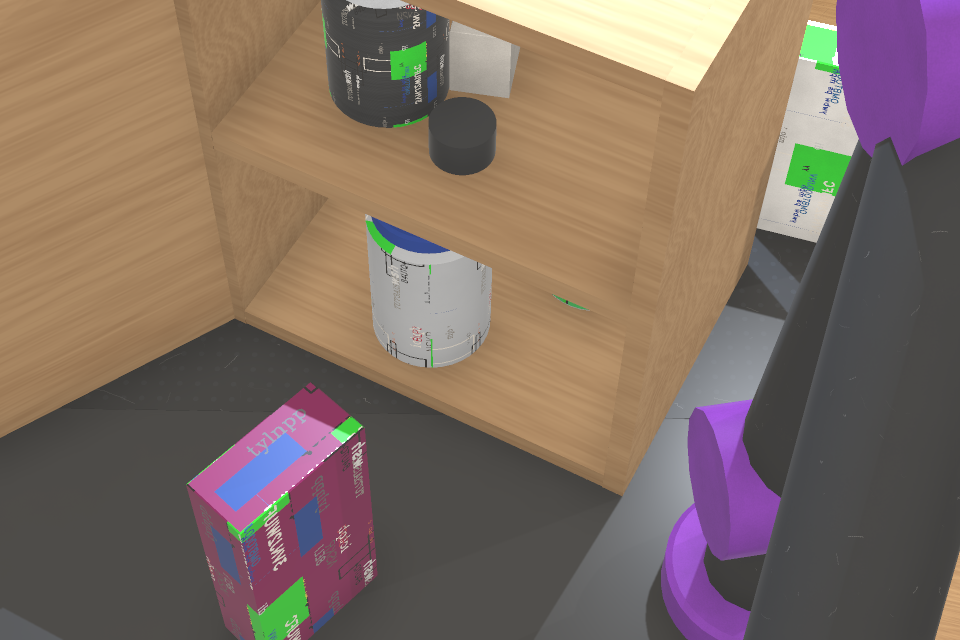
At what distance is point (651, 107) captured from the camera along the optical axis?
3.287 ft

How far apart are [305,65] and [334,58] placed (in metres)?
0.068

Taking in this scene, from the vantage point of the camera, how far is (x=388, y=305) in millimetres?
1065

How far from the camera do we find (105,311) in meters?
1.060

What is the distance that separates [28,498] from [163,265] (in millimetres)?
178

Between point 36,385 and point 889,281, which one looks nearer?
point 889,281

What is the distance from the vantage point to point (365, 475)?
0.931m

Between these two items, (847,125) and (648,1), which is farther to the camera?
(847,125)

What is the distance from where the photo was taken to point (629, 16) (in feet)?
2.570

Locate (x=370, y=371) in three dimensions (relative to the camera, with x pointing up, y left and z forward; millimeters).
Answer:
(-35, 75, 1117)

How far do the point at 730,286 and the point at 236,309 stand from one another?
13.71 inches

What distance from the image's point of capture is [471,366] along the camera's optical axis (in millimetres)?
1116

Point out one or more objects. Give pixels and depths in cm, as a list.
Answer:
- cylinder (462, 136): 95.4 cm

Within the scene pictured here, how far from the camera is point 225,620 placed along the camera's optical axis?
1.008 meters

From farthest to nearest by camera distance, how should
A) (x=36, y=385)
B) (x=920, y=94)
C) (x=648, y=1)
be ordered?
1. (x=36, y=385)
2. (x=648, y=1)
3. (x=920, y=94)

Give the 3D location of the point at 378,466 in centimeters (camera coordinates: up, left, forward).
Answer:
(-9.8, 6.8, 108.8)

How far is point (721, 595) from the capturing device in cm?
99.9

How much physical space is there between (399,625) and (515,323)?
23.4 cm
